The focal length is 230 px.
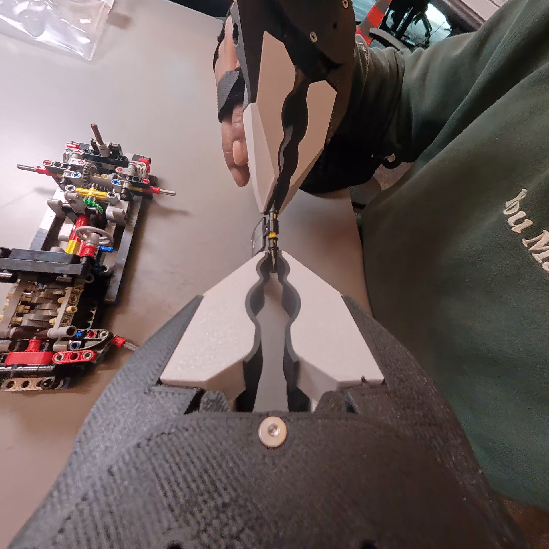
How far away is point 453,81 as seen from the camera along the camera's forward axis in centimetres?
26.5

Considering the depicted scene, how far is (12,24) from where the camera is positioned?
28.7cm

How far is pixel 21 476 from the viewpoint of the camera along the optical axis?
0.150 m

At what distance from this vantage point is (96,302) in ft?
0.613

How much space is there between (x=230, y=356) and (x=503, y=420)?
0.231 metres

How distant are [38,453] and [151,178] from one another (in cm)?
25.4

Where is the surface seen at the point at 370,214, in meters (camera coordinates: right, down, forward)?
(0.131, -0.081, 0.315)

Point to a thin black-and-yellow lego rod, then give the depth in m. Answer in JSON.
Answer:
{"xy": [272, 234], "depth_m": 0.155}

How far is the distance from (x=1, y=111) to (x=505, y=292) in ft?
1.681

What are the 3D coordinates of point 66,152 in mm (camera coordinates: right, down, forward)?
(-203, -119, 225)

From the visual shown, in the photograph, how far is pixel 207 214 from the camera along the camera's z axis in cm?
27.3

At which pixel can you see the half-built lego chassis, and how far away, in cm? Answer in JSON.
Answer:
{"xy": [74, 255], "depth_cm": 16.4}

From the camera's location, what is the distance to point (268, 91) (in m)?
0.141

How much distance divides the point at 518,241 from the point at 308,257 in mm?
184

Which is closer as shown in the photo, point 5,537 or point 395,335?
point 5,537

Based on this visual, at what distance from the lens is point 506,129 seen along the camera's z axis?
7.70 inches

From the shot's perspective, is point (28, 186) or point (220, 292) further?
point (28, 186)

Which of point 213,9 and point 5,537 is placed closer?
point 5,537

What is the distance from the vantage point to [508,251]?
0.588 ft
